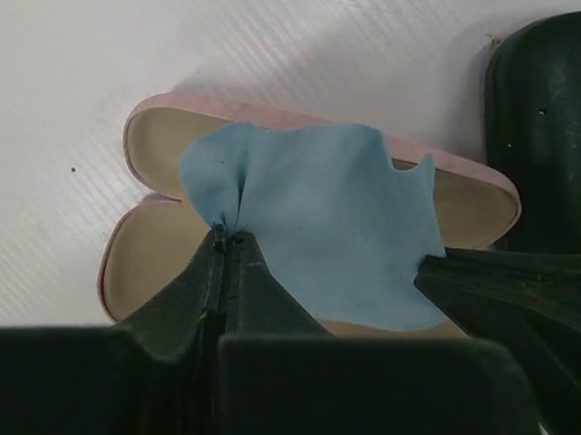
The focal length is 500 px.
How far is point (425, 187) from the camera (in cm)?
16.1
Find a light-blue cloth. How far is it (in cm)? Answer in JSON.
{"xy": [343, 225], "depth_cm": 16.1}
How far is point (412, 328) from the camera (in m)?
0.170
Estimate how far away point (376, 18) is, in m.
0.218
